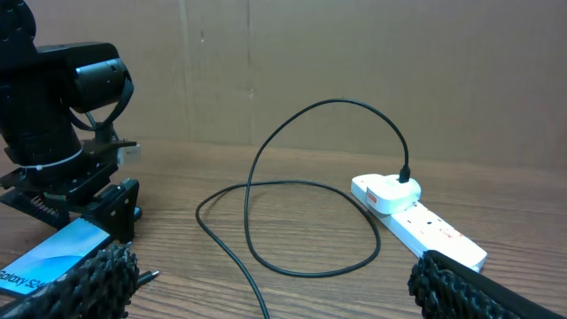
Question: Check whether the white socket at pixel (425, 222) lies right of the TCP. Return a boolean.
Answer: True

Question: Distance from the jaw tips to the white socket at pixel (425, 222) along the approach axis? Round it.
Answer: About 22 centimetres

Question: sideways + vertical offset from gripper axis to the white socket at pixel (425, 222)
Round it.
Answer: Right: 18 centimetres, down: 15 centimetres

